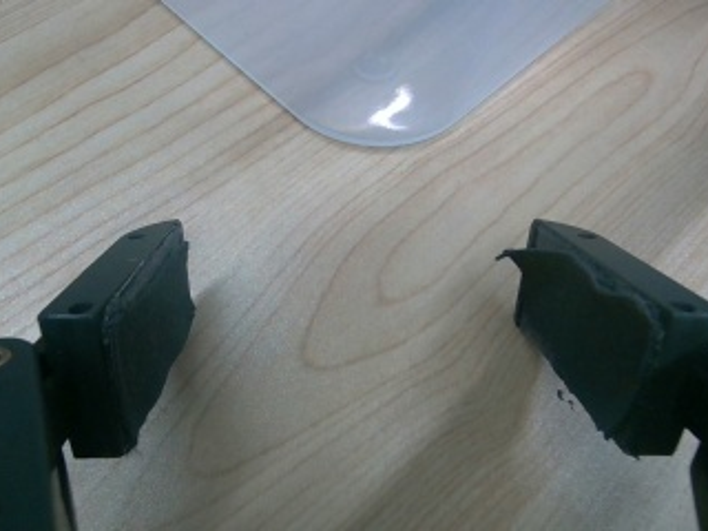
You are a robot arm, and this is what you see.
The point at (605,381) sits 8 cm from the camera.
Subtracting the depth of the point at (120,310) from that of the point at (370,167) gives 6 cm.
The point at (527,401) has a depth from the camera of 10 cm.
The photo places the point at (525,69) at a depth of 14 cm.
The distance from the camera to the point at (151,213) comes out to 11 cm.
In this image, the depth of the point at (589,43) is roughly 15 cm.
